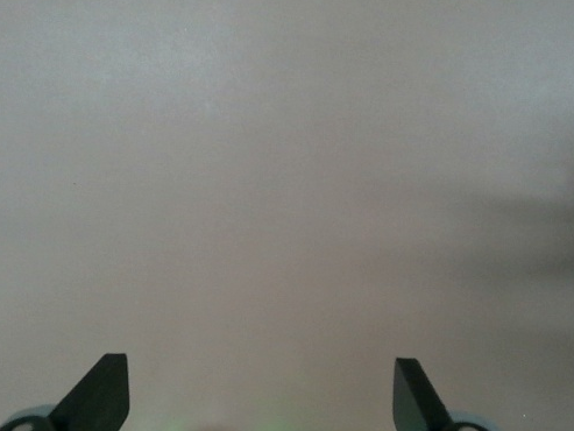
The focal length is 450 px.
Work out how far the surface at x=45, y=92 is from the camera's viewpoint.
About 62.1 cm.
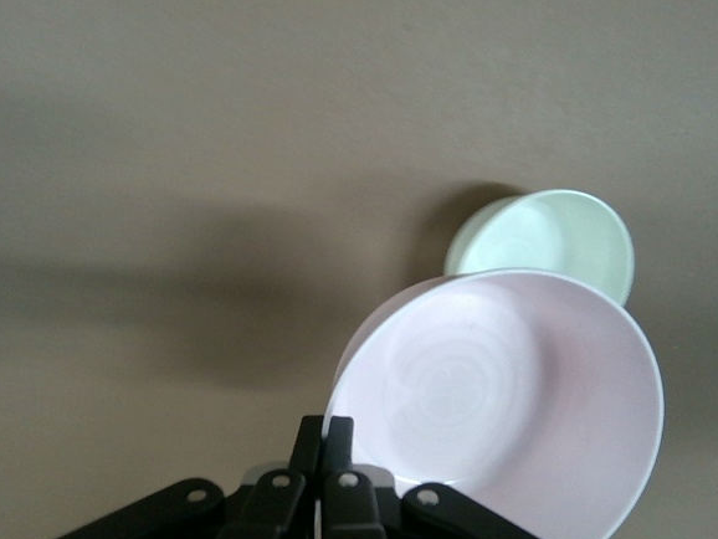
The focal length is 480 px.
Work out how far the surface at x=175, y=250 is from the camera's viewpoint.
About 28.4 cm.
